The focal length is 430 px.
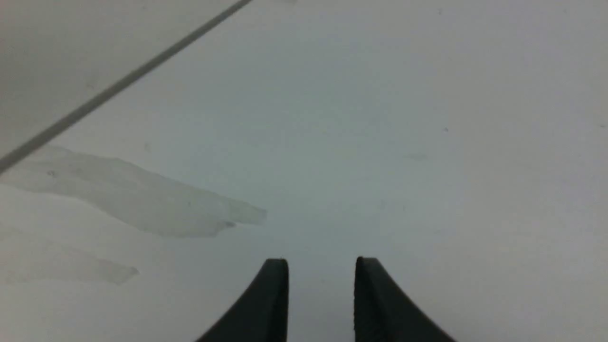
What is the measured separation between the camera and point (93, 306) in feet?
0.751

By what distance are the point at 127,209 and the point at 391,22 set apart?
381 millimetres

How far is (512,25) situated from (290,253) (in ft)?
1.440

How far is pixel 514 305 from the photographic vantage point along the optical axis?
24.8 centimetres

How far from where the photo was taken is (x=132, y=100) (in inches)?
14.57

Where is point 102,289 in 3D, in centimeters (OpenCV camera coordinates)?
(-11.2, 6.2, 23.7)

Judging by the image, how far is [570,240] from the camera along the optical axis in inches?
11.29

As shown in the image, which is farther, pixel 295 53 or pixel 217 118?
pixel 295 53

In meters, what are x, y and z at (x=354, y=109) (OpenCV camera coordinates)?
(0.042, -0.060, 0.383)

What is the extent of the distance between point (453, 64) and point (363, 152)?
18.6 cm

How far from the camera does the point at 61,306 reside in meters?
0.227

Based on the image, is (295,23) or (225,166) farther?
(295,23)

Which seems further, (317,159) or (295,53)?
(295,53)

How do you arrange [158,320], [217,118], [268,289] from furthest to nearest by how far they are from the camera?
1. [217,118]
2. [158,320]
3. [268,289]

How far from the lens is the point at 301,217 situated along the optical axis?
285 millimetres

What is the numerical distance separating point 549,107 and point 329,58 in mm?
217

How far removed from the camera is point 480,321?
23.9 centimetres

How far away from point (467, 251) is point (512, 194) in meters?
0.073

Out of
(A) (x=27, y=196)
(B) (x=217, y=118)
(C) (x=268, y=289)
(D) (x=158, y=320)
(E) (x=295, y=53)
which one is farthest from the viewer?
(E) (x=295, y=53)

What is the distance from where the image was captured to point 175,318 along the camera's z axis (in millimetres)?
227

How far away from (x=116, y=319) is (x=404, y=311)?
188mm

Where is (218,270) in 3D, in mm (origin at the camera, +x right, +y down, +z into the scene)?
(-52, 55, 251)

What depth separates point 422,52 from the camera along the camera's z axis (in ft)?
1.534
